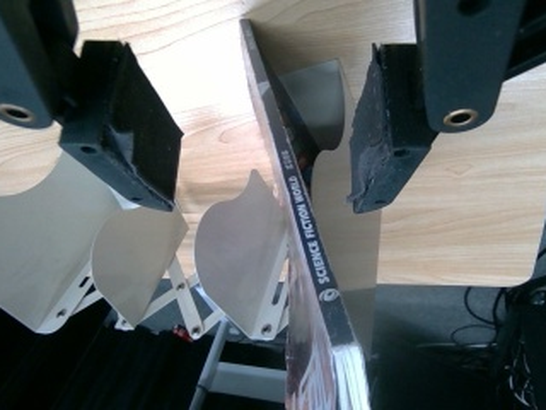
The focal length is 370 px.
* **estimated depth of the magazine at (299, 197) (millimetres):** 124
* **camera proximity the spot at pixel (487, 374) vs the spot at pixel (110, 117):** spot at pixel (110, 117)
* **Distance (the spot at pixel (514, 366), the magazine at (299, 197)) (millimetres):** 1694
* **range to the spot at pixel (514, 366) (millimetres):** 1380
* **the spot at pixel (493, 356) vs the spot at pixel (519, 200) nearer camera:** spot at pixel (519, 200)
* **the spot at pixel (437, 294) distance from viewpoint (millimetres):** 1492
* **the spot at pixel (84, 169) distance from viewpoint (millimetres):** 433
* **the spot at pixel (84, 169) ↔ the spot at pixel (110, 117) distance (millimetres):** 404
